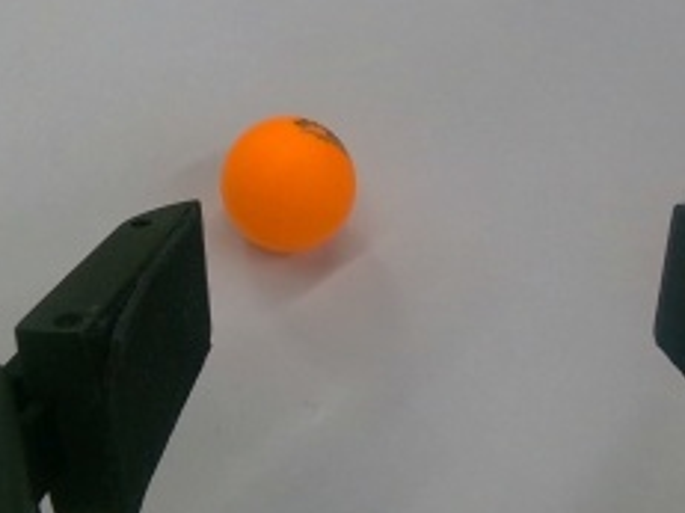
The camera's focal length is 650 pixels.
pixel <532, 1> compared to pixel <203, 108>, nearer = Pixel <203, 108>
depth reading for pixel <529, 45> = 0.279 m
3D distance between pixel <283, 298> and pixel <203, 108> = 0.083 m
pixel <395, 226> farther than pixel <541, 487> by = 0.041 m
